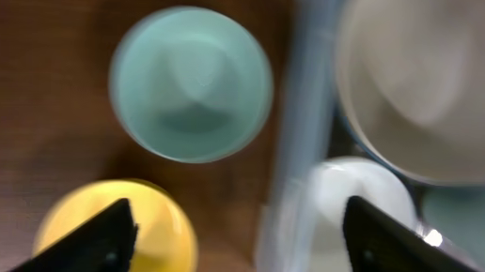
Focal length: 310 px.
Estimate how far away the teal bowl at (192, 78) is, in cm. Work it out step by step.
Real span: about 13.5 cm
Edge pixels: (190, 7), (190, 162)
Span in the image = 162 - 7 = 155 px
Distance from the camera = focal length * real span / span in the image = 310 * 13.5 / 155 = 27.0 cm
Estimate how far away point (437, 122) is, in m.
0.283
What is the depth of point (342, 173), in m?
0.305
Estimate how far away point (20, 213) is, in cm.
26.9
